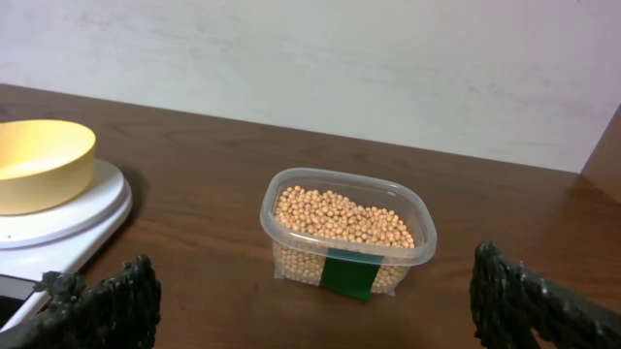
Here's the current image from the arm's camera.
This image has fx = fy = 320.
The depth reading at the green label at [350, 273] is 273 millimeters.
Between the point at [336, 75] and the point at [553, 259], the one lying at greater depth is the point at [336, 75].
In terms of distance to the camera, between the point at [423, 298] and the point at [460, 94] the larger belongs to the point at [460, 94].
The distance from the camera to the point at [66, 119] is 525 millimeters.
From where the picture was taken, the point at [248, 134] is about 573 millimeters away.
